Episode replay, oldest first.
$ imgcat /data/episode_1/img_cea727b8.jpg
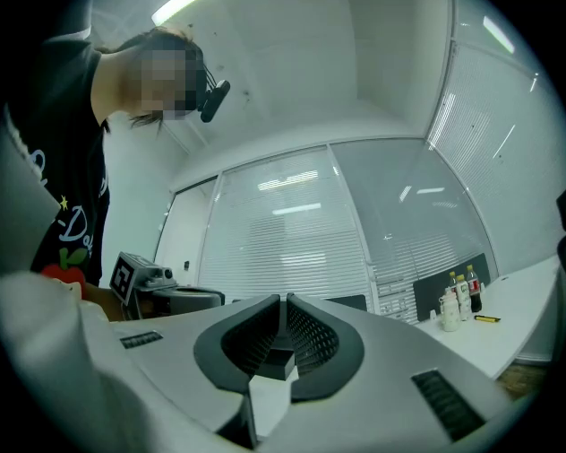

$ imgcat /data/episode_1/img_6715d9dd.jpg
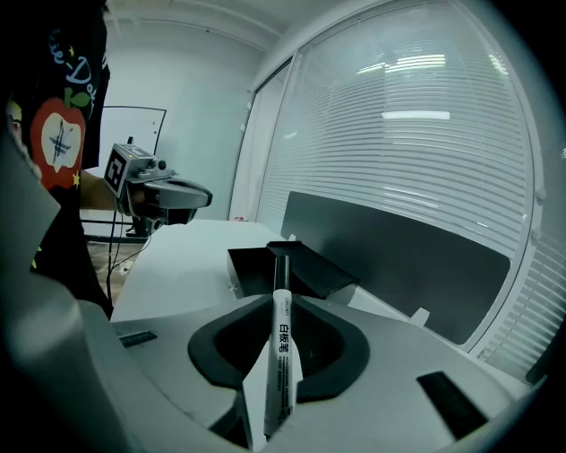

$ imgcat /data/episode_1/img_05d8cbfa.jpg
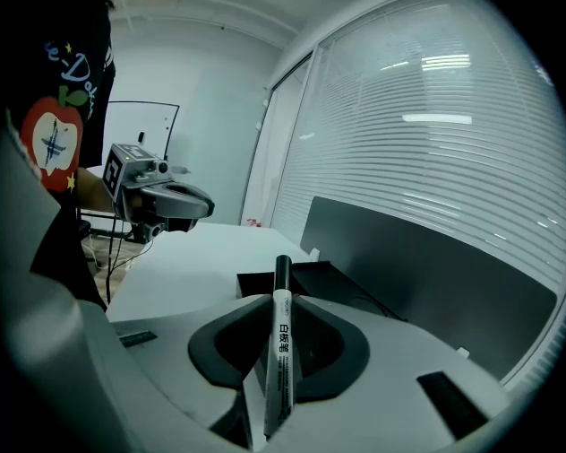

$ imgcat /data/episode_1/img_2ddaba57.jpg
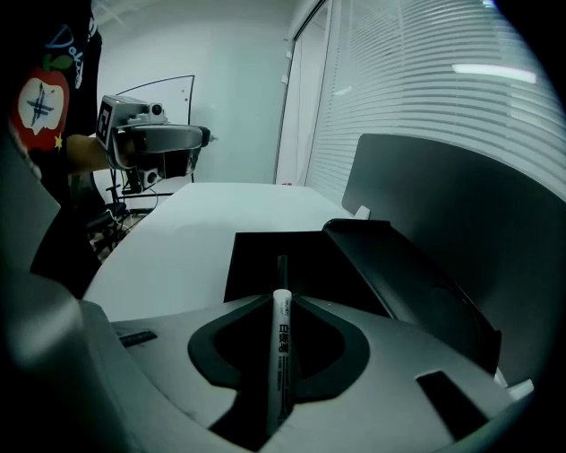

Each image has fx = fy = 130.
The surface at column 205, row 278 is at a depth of 15.9 centimetres.
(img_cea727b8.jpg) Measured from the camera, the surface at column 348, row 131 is 124.8 centimetres away.
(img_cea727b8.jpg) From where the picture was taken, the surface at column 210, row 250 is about 104.7 centimetres away.
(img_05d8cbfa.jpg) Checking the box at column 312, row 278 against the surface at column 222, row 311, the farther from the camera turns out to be the box at column 312, row 278.
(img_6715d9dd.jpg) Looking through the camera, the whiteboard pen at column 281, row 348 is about 8.0 centimetres away.
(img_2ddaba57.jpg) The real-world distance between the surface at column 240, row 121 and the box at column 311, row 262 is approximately 157.6 centimetres.
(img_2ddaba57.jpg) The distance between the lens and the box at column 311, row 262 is 19.6 centimetres.
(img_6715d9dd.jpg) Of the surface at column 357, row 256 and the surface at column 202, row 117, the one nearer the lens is the surface at column 357, row 256.
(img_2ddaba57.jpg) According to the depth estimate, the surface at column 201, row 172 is 132.8 centimetres from the camera.
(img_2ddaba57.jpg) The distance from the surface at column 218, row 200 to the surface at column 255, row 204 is 11.8 centimetres.
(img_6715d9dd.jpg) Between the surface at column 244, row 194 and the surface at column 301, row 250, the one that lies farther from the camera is the surface at column 244, row 194.
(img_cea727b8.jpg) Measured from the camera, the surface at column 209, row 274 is 95.7 centimetres away.
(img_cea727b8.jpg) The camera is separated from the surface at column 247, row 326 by 6.7 centimetres.
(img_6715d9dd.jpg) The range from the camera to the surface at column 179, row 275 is 26.8 centimetres.
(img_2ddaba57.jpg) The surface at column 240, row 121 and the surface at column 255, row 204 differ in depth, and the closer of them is the surface at column 255, row 204.
